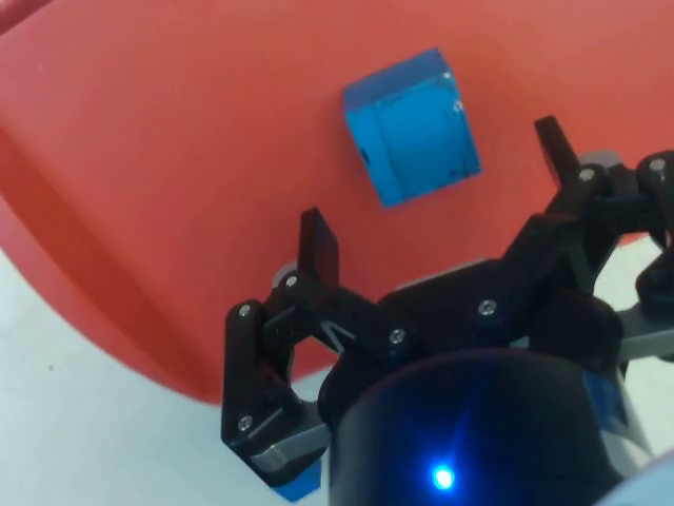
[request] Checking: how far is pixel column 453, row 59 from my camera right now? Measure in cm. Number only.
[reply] 31.0
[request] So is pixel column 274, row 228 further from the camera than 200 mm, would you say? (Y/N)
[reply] Y
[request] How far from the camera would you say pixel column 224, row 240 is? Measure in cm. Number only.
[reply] 36.6
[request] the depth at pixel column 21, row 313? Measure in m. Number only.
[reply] 0.398
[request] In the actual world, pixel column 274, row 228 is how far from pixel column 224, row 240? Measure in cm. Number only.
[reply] 3.0
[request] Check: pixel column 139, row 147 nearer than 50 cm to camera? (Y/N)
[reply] Y
